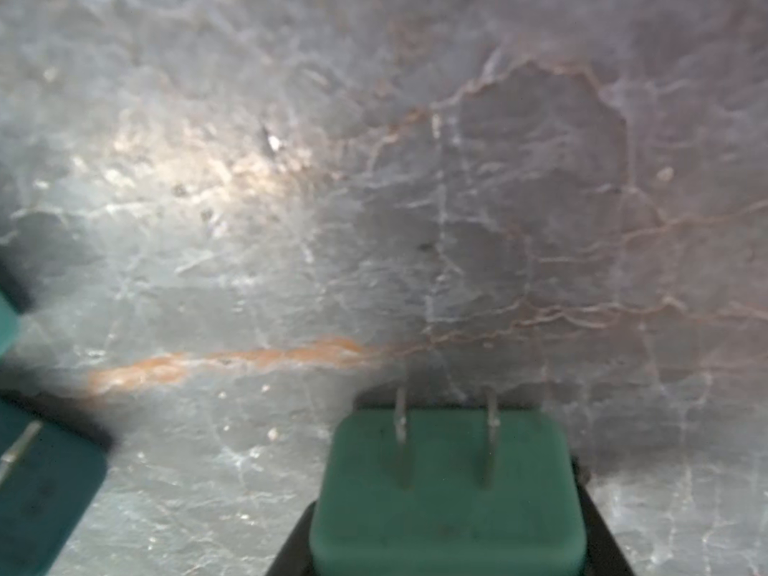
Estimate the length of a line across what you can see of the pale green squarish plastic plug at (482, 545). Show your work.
True size ≈ 4.3 cm
Opposite edges: (310, 542), (584, 548)
Size in pixels = √((584 - 310)² + (548 - 542)²) = 274 px
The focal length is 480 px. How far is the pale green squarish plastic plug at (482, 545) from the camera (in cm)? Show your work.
Depth = focal length · true size / size in pixels = 480 · 4.3 / 274 = 7.5 cm
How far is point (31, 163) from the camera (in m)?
0.068
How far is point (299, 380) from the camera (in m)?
0.089
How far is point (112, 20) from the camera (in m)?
0.058
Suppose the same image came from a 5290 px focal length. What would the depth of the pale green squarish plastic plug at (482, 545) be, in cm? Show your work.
Depth = focal length · true size / size in pixels = 5290 · 4.3 / 274 = 83.0 cm
